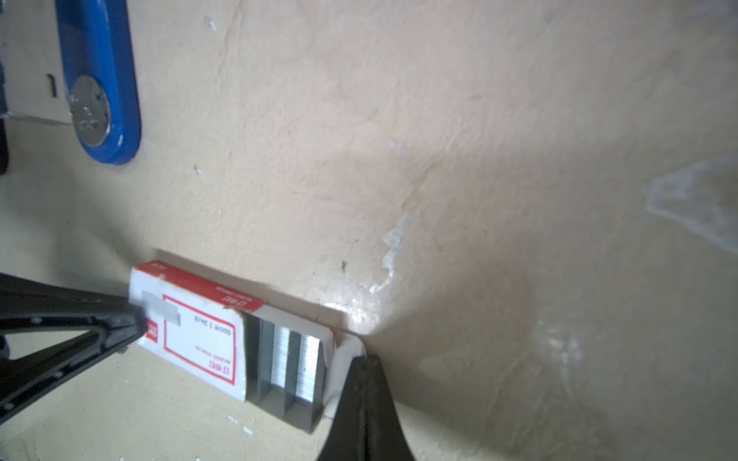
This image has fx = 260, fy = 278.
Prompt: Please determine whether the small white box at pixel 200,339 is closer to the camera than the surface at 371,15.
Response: No

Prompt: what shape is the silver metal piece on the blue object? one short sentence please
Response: it's round, like a flat disc.

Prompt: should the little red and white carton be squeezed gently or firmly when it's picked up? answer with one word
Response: gently

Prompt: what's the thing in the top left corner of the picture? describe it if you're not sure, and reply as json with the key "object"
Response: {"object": "blue object with a rounded end and a silver metal disc"}

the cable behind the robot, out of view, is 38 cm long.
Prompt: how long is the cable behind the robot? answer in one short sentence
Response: the cable is 38 cm long.

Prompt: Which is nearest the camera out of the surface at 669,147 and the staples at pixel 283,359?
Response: The surface at 669,147

